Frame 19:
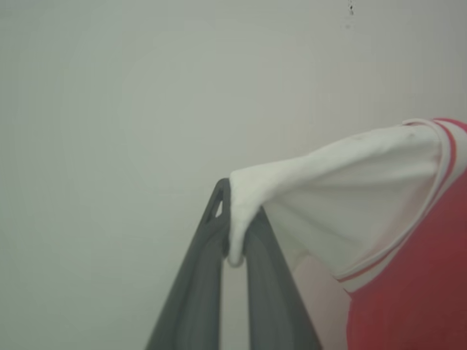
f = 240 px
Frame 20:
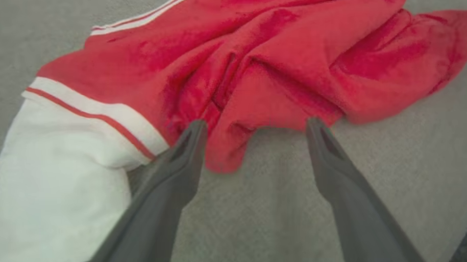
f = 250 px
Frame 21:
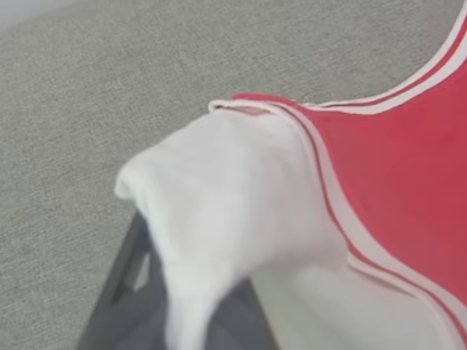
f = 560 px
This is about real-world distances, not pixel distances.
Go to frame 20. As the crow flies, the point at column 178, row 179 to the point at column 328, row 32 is 15.2 cm.
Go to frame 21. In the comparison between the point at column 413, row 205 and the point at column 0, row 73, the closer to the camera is the point at column 413, row 205.
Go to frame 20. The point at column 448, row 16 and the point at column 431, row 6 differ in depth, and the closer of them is the point at column 448, row 16.
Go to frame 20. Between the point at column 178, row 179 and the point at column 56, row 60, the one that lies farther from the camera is the point at column 56, row 60.
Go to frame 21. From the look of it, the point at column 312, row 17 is 34.5 cm from the camera.
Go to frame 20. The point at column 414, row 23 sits 21.9 cm from the camera.
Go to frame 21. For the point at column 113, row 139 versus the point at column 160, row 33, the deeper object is the point at column 160, row 33.
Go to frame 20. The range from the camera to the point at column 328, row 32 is 17.0 cm.
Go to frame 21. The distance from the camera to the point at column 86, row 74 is 34.1 cm.
